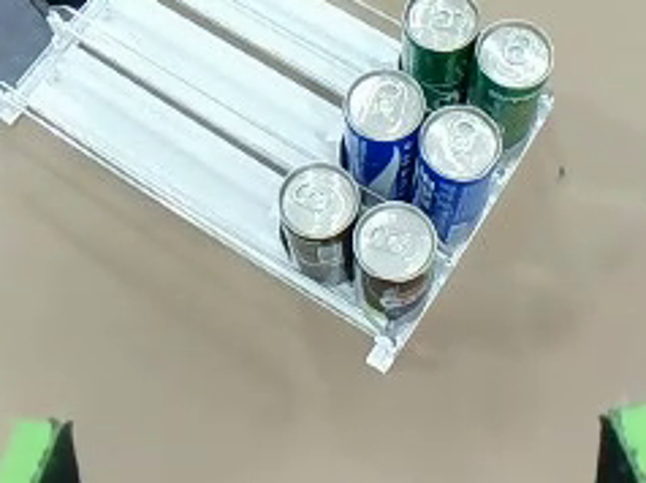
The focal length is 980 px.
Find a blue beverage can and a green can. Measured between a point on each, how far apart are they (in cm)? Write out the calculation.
Blue beverage can: at (386, 107), depth ≈ 61.5 cm
Green can: at (514, 52), depth ≈ 62.9 cm
Gap across the image ≈ 9.1 cm
Depth gap = 62.9 - 61.5 = 1.4 cm
Total distance = √(gap across the image² + depth gap²) = √(9.1² + 1.4²) = 9.2 cm
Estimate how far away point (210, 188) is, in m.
0.74
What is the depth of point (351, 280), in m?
0.69
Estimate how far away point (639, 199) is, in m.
0.74
